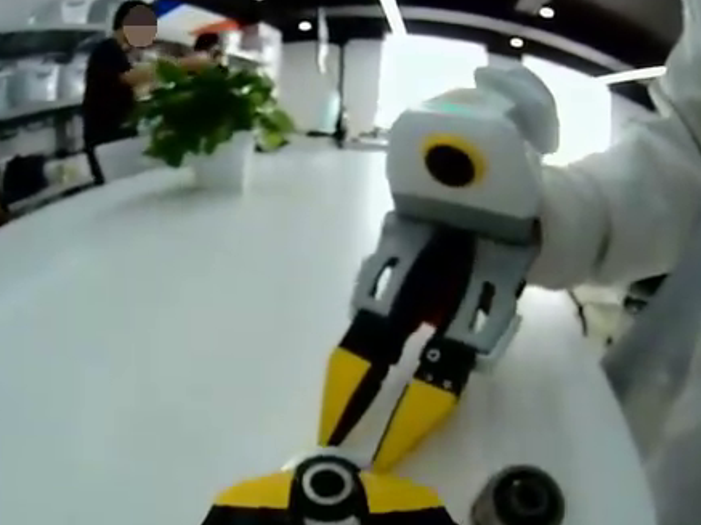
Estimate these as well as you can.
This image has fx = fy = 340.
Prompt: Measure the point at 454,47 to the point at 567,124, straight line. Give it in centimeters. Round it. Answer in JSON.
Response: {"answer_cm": 199}

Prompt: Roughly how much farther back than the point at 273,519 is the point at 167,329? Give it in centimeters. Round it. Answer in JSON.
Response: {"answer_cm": 16}

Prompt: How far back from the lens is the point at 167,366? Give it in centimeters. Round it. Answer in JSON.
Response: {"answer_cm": 18}

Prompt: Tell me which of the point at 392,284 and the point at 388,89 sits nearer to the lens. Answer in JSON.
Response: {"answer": "point at 392,284"}

